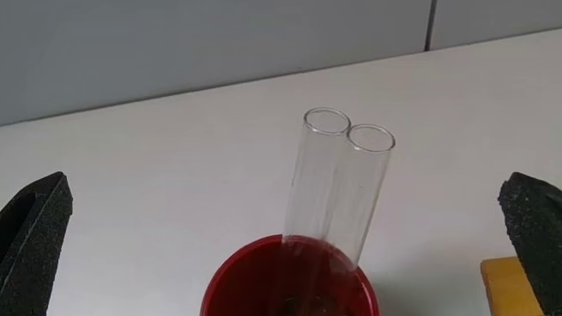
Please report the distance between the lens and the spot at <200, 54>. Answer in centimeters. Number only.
38.3
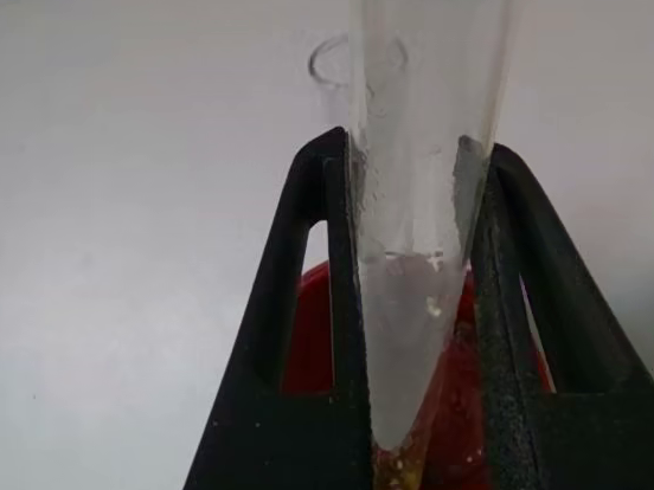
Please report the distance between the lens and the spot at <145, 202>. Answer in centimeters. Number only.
32.3
